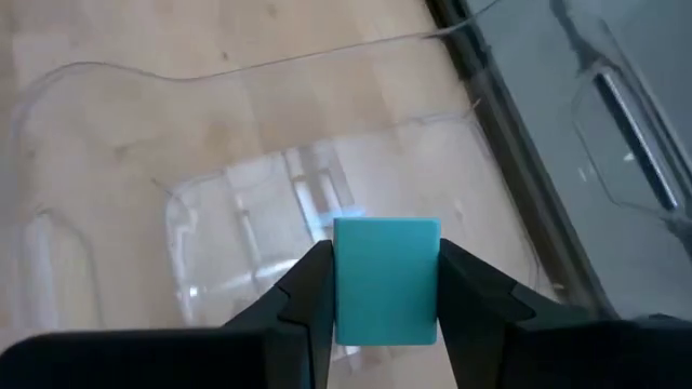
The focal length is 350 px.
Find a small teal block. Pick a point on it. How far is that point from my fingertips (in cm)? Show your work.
Where the fingertips would meet: pixel (383, 257), depth ≈ 10.9 cm
Small teal block: pixel (385, 247), depth ≈ 9.3 cm
Forward = object depth − fingertip depth = 9.3 − 10.9 = -1.6 cm
Right of the fingertips ≈ -0.1 cm
Down from the fingertips ≈ -0.5 cm
Straight-line distance = √(forward² + right² + down²) = √((-1.6)² + (-0.1)² + (-0.5)²) = 1.7 cm
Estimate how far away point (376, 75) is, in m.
0.27
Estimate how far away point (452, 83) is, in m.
0.27
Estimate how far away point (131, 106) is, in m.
0.23
